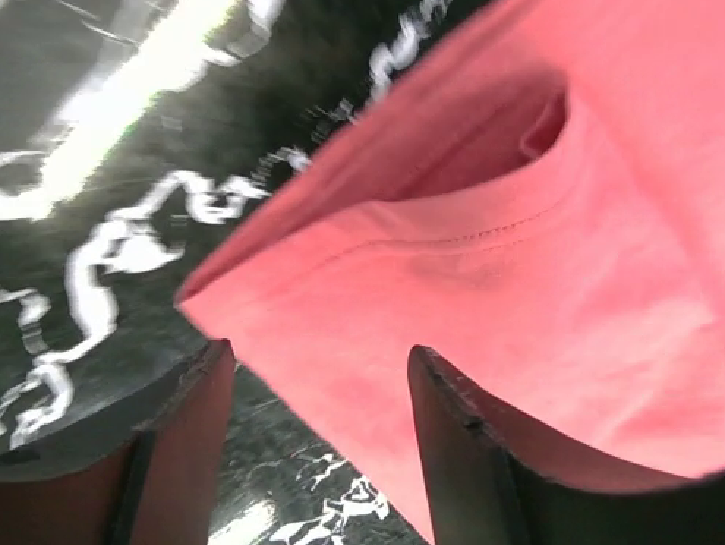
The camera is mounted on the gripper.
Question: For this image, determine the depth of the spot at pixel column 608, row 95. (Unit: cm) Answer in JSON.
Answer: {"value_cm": 17.4}

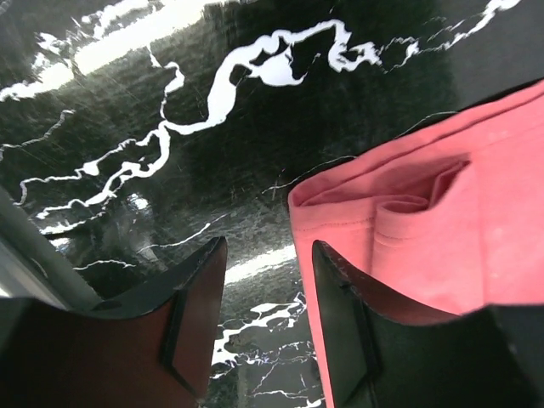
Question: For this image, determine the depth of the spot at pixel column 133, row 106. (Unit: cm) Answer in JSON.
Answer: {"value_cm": 14.5}

